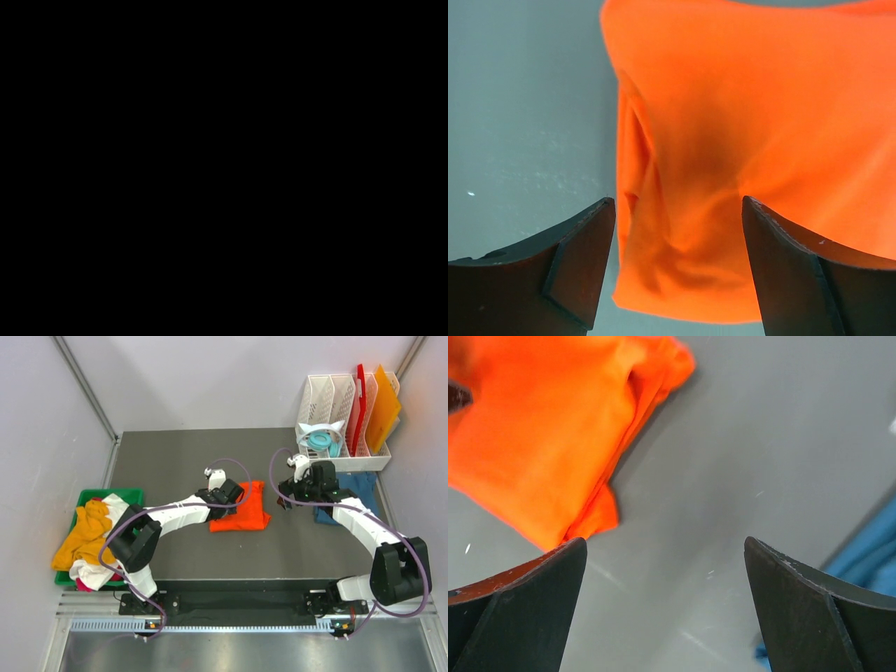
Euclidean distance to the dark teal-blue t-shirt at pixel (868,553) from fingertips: 7.2in.
